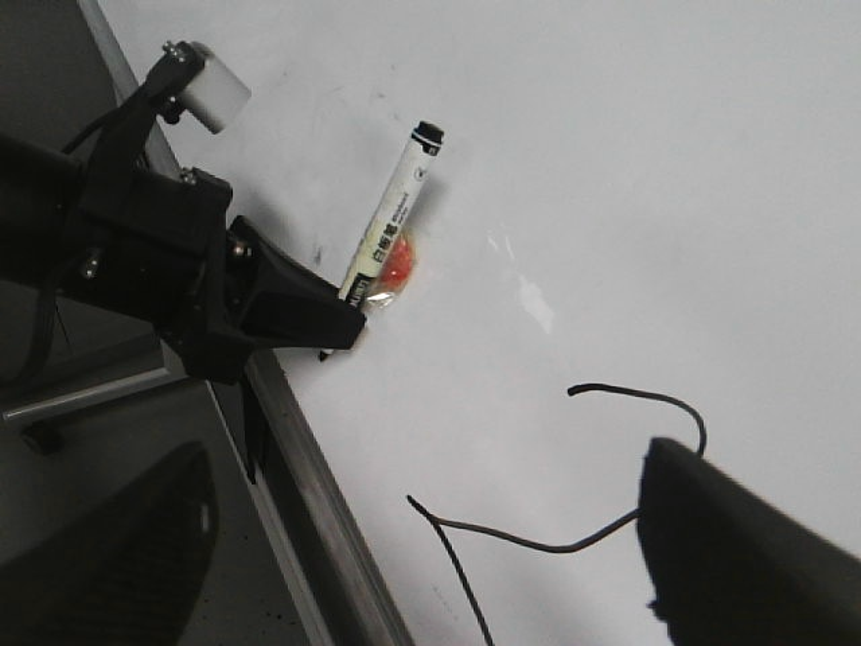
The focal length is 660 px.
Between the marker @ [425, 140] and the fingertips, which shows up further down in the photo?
The fingertips are further down in the photo.

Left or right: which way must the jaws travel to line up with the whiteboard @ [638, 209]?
Right!

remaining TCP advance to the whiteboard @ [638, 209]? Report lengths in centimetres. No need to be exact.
I'd say 18 centimetres.

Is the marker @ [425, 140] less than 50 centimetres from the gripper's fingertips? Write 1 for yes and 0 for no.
1

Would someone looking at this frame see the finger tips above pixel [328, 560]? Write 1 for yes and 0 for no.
1.

